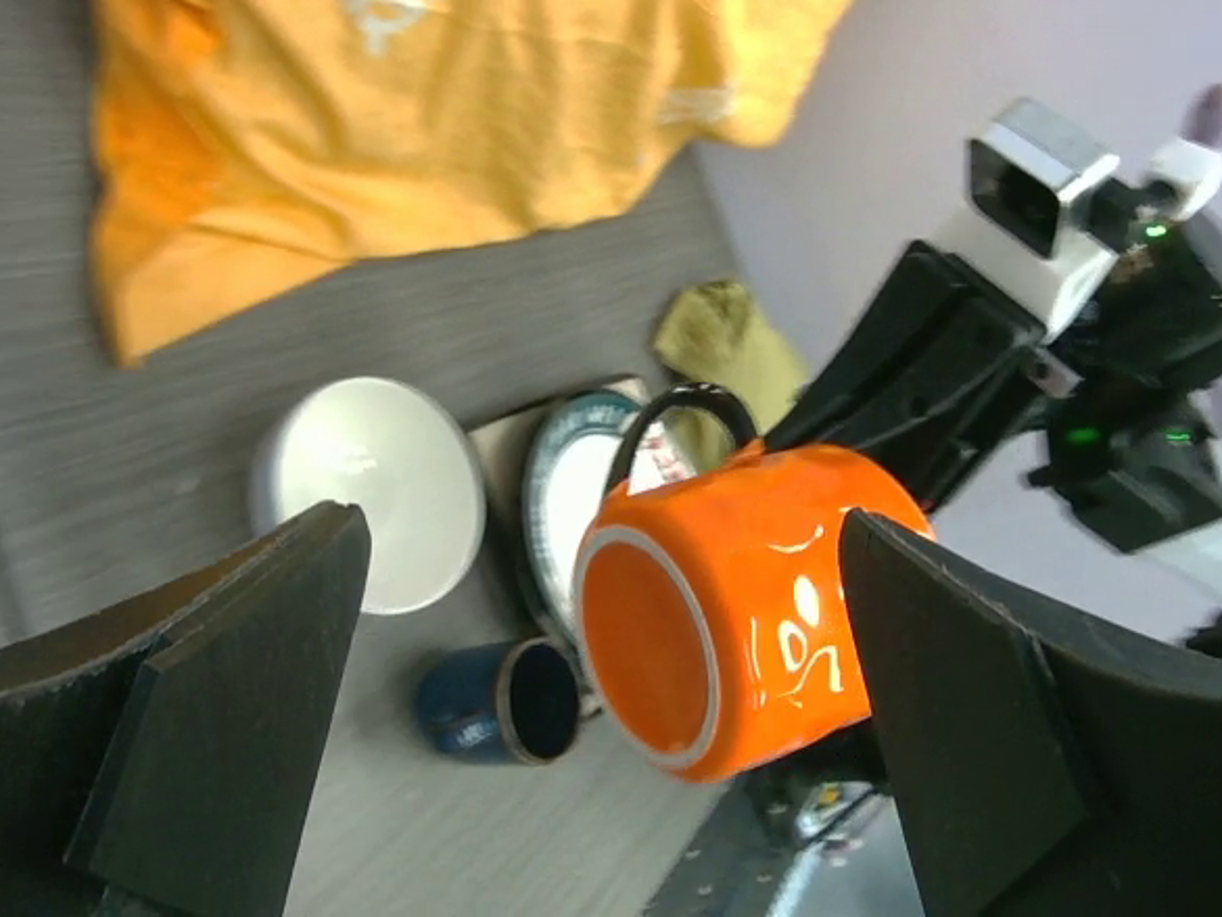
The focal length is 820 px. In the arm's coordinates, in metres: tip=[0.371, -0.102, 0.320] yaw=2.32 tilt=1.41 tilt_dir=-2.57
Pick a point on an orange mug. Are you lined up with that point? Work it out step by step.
Orange mug: at (713, 623)
Where the gripper would land, going straight down: (57, 685)
Error right in the picture: about 0.065 m
Error up in the picture: about -0.005 m, ignoring height (the point only appears above the landing spot because of the viewpoint)
Picture right, in the arm's axes = (cos(yaw), sin(yaw)) = (cos(2.32), sin(2.32)) = (-0.681, 0.732)
Picture up, in the arm's axes = (-sin(yaw), cos(yaw)) = (-0.732, -0.681)
Move = error right * picture right + error up * picture up = 0.065 * (-0.681, 0.732) + (-0.005) * (-0.732, -0.681) = (-0.041, 0.051) m
New position = tip + move = (0.371, -0.102) + (-0.041, 0.051) = (0.330, -0.051) m
Distance to move = sqrt((-0.041)^2 + 0.051^2) = 0.065 m
Lined up (within 0.02 m)? 0.065 >= 0.02, so no
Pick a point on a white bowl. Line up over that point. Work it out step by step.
White bowl: at (364, 441)
Where the gripper would land, going straight down: (57, 685)
Error right in the picture: about 0.096 m
Error up in the picture: about 0.128 m
Picture right, in the arm's axes = (cos(yaw), sin(yaw)) = (cos(2.32), sin(2.32)) = (-0.681, 0.732)
Picture up, in the arm's axes = (-sin(yaw), cos(yaw)) = (-0.732, -0.681)
Move = error right * picture right + error up * picture up = 0.096 * (-0.681, 0.732) + 0.128 * (-0.732, -0.681) = (-0.159, -0.017) m
New position = tip + move = (0.371, -0.102) + (-0.159, -0.017) = (0.212, -0.119) m
Distance to move = sqrt((-0.159)^2 + (-0.017)^2) = 0.160 m
Lined up before moving (within 0.02 m)? 0.160 >= 0.02, so no
